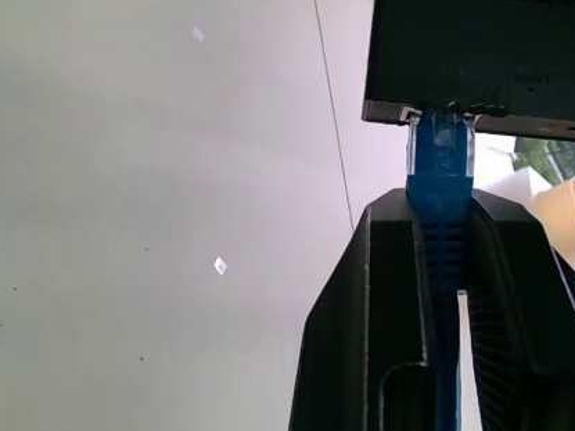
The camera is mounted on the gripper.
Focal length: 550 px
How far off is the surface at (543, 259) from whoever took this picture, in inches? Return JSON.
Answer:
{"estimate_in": 2.7}
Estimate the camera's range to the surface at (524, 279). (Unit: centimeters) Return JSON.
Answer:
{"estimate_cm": 6.6}
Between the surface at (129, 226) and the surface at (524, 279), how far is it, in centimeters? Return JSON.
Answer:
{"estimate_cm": 14.7}
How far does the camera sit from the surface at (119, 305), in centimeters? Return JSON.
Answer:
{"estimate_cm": 17.8}
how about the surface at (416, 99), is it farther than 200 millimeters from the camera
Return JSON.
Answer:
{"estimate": false}
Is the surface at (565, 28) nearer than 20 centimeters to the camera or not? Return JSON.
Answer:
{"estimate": true}
